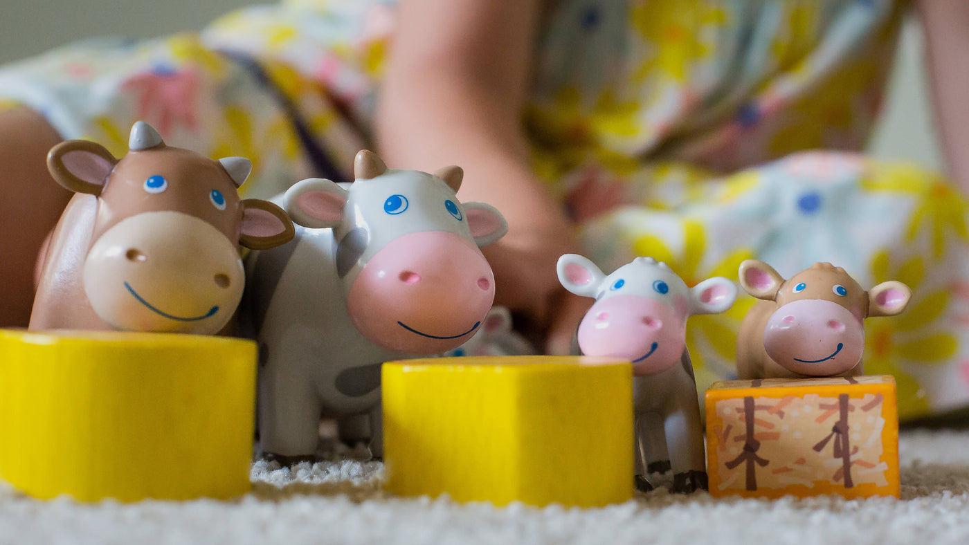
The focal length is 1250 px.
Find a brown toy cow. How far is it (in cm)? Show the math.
Location: (150, 239)
Opposite edges: (40, 268), (280, 208)
Size in pixels = √((280 - 40)² + (268 - 208)²) = 247 px
True size ≈ 5.6 cm
Depth = focal length × true size / size in pixels = 1250 × 5.6 / 247 = 28.3 cm
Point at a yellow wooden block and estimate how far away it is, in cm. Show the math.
Location: (509, 430)
Opposite edges: (385, 424), (631, 433)
Size in pixels = √((631 - 385)² + (433 - 424)²) = 246 px
True size ≈ 5.3 cm
Depth = focal length × true size / size in pixels = 1250 × 5.3 / 246 = 26.9 cm
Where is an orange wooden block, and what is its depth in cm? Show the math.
Location: (803, 436)
Opposite edges: (707, 438), (896, 436)
Size in pixels = √((896 - 707)² + (438 - 436)²) = 189 px
True size ≈ 4.4 cm
Depth = focal length × true size / size in pixels = 1250 × 4.4 / 189 = 29.1 cm
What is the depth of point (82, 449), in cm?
25.7
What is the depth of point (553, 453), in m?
0.264
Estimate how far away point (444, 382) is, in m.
0.269
